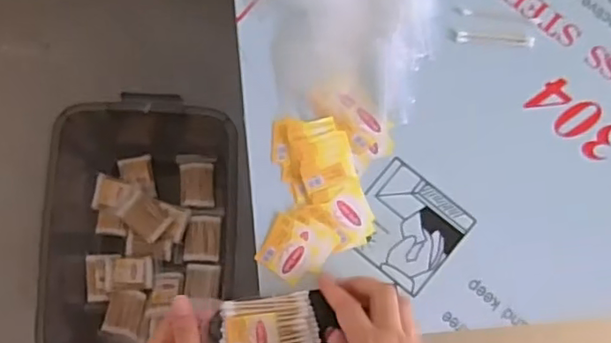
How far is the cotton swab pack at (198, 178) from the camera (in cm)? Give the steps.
Edge pixels: (195, 155), (195, 208)
Physical size ≈ 8.7 cm
Size in the image = 208 - 155 = 53 px
Focal length ≈ 610 px
Depth = focal length × physical size / size in the image = 610 × 8.7 / 53 = 100.1 cm
